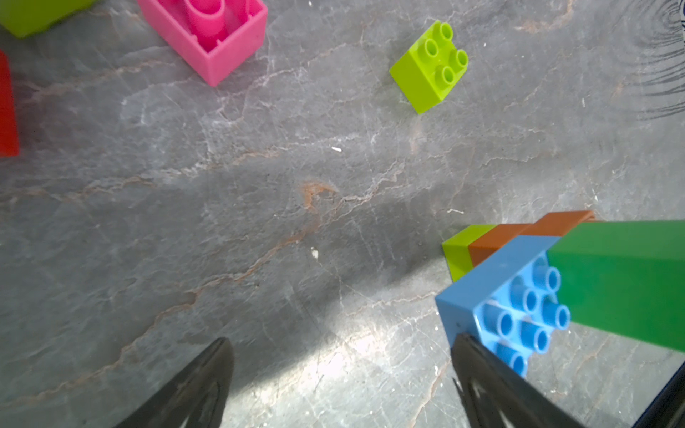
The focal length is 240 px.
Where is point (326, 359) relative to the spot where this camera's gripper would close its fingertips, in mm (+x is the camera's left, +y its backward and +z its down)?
(7, -27, 18)

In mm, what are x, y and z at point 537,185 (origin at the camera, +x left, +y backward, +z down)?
(-166, -201, -23)

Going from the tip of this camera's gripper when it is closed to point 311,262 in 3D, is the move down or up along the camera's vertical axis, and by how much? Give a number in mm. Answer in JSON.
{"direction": "up", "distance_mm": 28}

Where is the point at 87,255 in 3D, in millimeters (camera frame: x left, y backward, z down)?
(92, -87, 14)

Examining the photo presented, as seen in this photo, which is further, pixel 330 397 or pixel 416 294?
pixel 416 294

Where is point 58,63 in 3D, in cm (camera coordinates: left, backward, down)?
(10.1, -8.6, -5.1)

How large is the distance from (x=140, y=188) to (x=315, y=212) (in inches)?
2.84

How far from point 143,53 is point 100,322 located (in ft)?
0.32

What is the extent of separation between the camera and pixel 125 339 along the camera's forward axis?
0.298ft

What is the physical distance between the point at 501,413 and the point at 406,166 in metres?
0.11

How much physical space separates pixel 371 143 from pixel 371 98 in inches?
0.98

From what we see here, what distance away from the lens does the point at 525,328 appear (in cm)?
9.1

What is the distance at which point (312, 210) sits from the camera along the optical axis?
122 millimetres

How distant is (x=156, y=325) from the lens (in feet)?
0.31

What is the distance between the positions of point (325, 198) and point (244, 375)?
84 millimetres

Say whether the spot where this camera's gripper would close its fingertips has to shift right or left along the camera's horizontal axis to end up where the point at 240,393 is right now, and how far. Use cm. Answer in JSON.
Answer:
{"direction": "left", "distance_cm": 4.4}

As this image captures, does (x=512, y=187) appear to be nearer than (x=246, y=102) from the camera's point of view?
No

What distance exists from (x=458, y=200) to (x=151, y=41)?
7.07 inches

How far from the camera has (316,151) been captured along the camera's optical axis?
12.4 cm

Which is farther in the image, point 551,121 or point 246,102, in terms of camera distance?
point 551,121

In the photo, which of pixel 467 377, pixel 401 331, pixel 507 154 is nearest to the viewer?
pixel 467 377

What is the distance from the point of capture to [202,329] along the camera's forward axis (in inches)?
3.98

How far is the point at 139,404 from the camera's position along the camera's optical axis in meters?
0.09

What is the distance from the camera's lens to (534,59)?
0.21 m

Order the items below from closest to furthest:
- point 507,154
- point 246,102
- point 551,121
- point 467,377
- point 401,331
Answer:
point 467,377 → point 246,102 → point 401,331 → point 507,154 → point 551,121

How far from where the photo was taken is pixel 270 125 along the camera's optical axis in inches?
4.53

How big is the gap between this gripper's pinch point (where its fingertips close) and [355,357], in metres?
0.04
